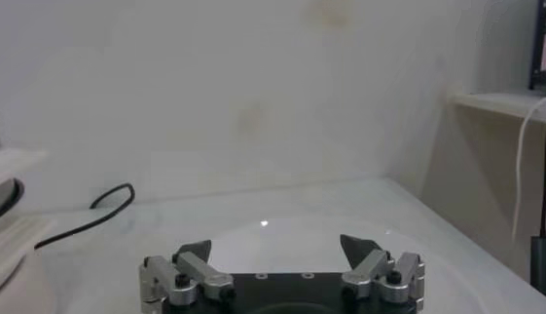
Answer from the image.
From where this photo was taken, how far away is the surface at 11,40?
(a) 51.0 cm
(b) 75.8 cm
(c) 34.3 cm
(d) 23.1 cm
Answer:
(a) 51.0 cm
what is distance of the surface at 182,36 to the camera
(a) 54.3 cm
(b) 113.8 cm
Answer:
(a) 54.3 cm
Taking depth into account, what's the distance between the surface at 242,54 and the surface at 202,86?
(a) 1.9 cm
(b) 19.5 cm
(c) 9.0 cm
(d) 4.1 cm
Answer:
(c) 9.0 cm
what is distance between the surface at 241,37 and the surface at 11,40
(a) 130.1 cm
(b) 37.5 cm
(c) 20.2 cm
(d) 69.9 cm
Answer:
(b) 37.5 cm
